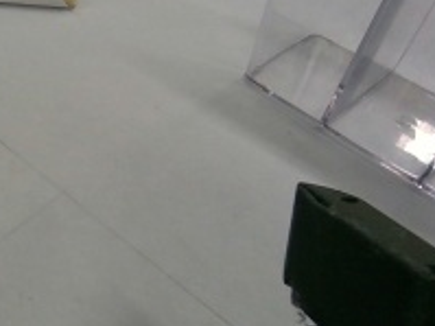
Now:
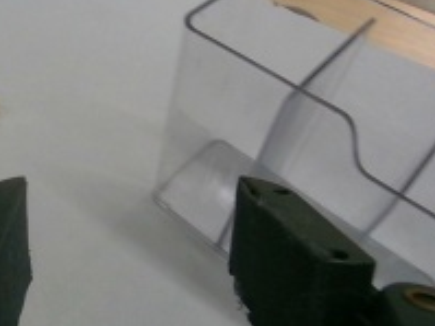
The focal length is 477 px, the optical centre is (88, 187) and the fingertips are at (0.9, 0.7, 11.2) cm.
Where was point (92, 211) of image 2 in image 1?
[179, 88]
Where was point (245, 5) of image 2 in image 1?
out of view
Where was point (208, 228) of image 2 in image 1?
[309, 107]
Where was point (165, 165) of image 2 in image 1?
[257, 55]
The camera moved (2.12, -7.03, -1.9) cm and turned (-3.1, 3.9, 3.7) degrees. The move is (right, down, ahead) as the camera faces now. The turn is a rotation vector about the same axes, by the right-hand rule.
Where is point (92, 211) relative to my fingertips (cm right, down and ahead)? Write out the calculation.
In image 1: (179, 88)
Lens distortion: small
Corrected for the turn = (179, 88) rotated by (3.1, -3.9, -3.7) degrees = (139, 57)
Disparity in y = 57 − 211 = -154 px
Pixels from centre = 57 − 187 = -130 px
Depth = (focal length × move down − pixels from centre × move ahead) / disparity = (477 × (-7.03) − (-130) × (-1.9)) / (-154) = (-3353.31 − 247) / (-154) = -3600.31 / (-154) = 23.4 cm
Right of the camera = (x − centre x) × depth / focal length = (92 − 88) × 23.4 / 477 = 0.2 cm
Down from the camera = (y − centre y) × depth / focal length = (211 − 187) × 23.4 / 477 = 1.2 cm
From the fingertips = (right, down, depth) − fingertips = (0.2, 1.2, 23.4) − (0.9, 0.7, 11.2) = (-0.7, 0.5, 12.2) cm
Between the fingers? no
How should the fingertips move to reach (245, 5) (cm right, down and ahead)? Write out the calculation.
In image 1: out of view, so can't triangulate
Estimated depth ≈ 18.6 cm
Right of the camera = (x − centre x) × depth / focal length = (245 − 88) × 18.6 / 477 = 6.1 cm
Down from the camera = (y − centre y) × depth / focal length = (5 − 187) × 18.6 / 477 = -7.1 cm
From the fingertips = (right, down, depth) − fingertips = (6.1, -7.1, 18.6) − (0.9, 0.7, 11.2) = (5.2, -7.8, 7.4) cm
Between the fingers? no
